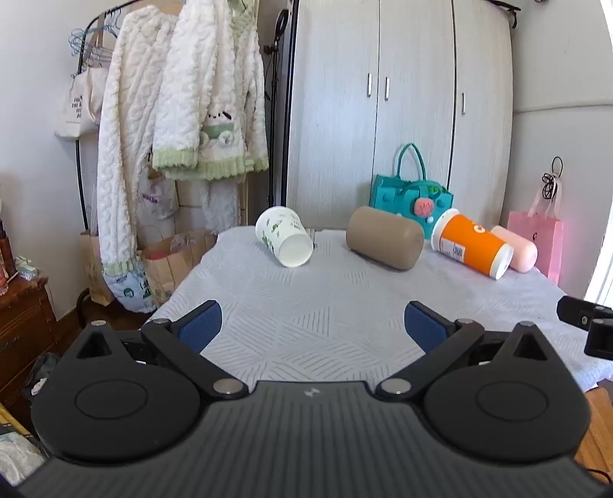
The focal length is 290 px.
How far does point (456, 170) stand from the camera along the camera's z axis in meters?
1.11

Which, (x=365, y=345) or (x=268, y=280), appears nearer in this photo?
(x=365, y=345)

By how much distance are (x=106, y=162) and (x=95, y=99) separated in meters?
0.39

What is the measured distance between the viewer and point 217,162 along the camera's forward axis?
75.7cm

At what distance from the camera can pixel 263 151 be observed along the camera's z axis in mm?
1009

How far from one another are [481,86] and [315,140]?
808mm

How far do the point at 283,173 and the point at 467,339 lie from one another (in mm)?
997

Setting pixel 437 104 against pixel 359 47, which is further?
pixel 437 104

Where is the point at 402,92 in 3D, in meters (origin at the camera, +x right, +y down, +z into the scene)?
(0.372, -0.575, 1.005)

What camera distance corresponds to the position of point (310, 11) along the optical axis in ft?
2.88

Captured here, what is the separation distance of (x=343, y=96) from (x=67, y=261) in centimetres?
143.2

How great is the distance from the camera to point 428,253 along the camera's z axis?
1.571 feet

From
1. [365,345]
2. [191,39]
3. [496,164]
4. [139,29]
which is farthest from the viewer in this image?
[496,164]

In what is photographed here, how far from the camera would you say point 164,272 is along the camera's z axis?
0.93 m

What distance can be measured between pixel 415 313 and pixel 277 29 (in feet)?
4.58

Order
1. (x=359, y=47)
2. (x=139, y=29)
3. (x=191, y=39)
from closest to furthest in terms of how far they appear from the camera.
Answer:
(x=191, y=39)
(x=139, y=29)
(x=359, y=47)

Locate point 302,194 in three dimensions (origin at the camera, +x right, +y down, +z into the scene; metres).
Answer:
(-0.026, -0.161, 1.128)

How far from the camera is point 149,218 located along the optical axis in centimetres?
123.2

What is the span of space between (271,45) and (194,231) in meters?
0.95

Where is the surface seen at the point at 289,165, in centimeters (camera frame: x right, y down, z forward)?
(-7.8, -27.2, 108.9)

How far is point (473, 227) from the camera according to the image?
1.383ft

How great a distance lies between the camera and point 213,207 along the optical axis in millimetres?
1089
